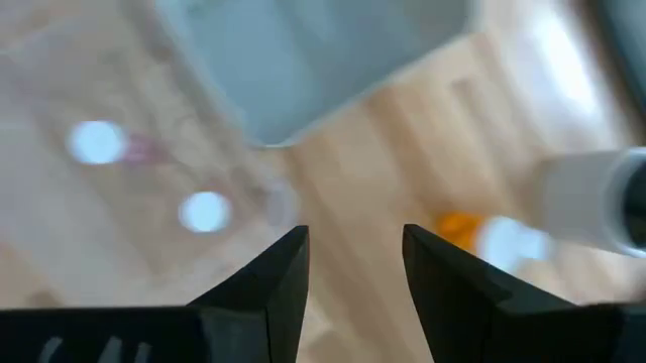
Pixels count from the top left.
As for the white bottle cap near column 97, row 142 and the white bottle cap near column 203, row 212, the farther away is the white bottle cap near column 203, row 212.
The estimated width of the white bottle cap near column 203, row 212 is 0.040 metres.
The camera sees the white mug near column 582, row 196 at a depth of 0.304 metres.
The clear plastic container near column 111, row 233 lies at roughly 0.254 metres from the camera.
